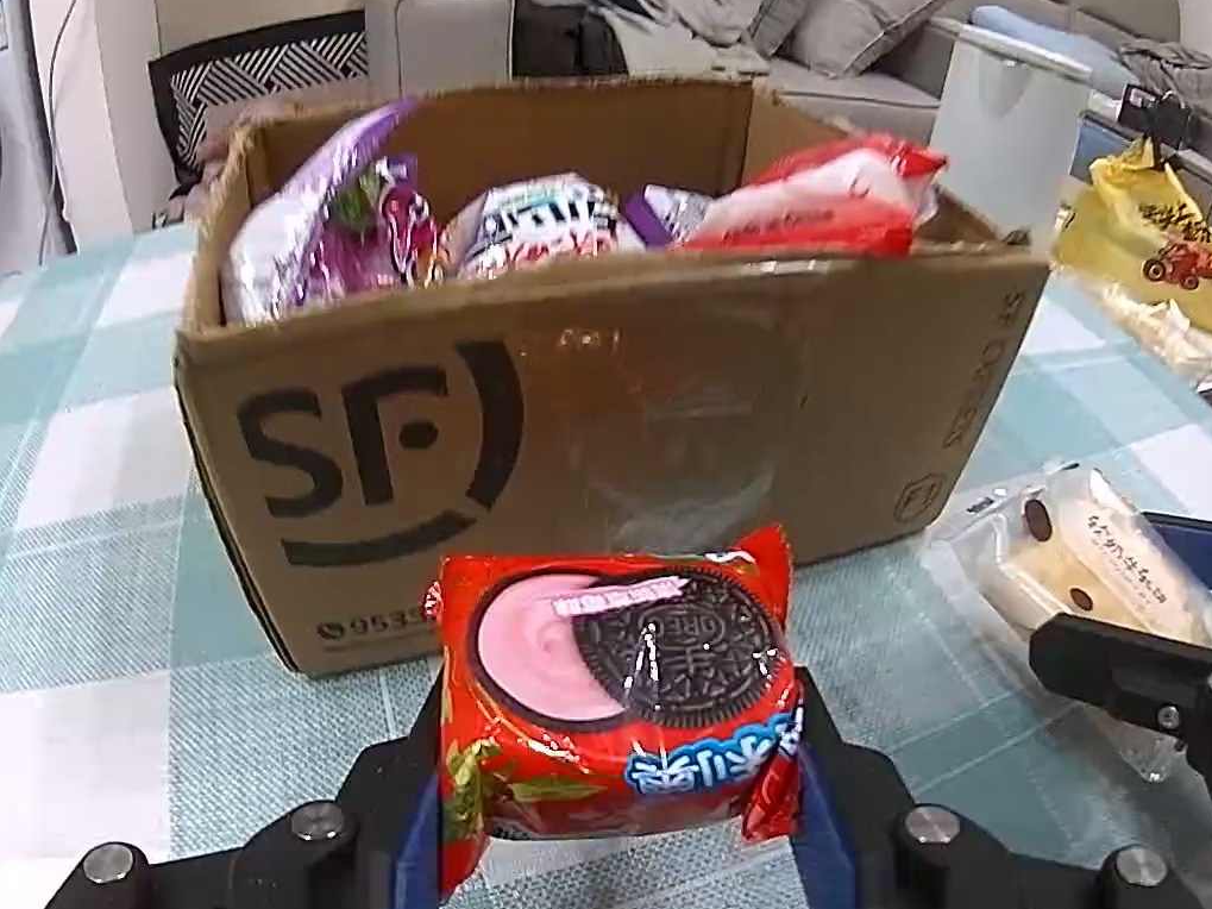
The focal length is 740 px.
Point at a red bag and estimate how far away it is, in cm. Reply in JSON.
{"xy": [609, 694], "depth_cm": 9.8}
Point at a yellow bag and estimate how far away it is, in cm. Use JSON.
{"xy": [1137, 232], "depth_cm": 79.7}
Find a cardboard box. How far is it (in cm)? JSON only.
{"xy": [635, 399], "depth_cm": 17.1}
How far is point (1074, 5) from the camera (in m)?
2.48
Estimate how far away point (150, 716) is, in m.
0.20
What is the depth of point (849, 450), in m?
0.21
